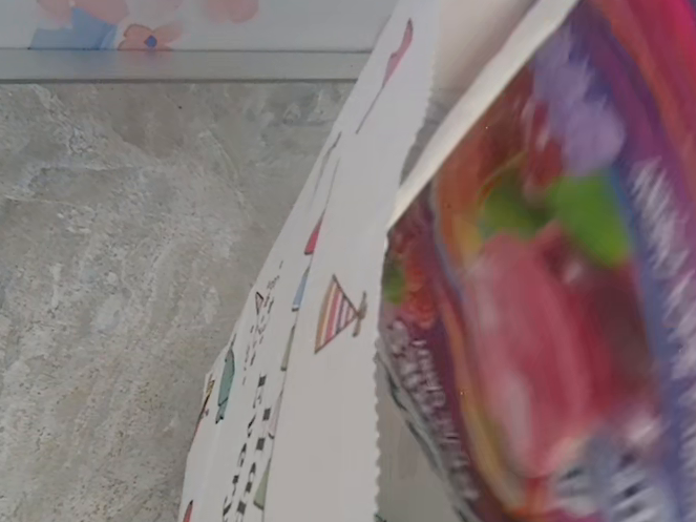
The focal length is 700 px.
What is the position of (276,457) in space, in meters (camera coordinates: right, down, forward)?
(-0.013, 0.035, 0.127)

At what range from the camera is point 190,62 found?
0.49 metres

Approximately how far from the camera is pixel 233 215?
1.431 ft

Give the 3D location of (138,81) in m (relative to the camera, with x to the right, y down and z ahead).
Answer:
(-0.132, -0.102, 0.471)

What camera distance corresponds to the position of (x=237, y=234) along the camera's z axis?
1.413ft

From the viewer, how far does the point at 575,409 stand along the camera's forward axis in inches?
5.94

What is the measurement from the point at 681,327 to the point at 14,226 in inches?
14.35

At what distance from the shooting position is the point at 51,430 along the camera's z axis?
353 millimetres

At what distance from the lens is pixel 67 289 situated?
390 millimetres

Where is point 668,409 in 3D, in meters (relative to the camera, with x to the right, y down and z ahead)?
(0.063, 0.028, 0.134)

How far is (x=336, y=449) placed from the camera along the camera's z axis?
10.5 cm

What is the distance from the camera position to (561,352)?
155 millimetres

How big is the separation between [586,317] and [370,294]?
0.06 metres

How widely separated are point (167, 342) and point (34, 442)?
8.3 cm

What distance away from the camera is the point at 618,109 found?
146 millimetres

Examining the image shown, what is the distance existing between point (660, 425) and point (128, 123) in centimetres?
38.4
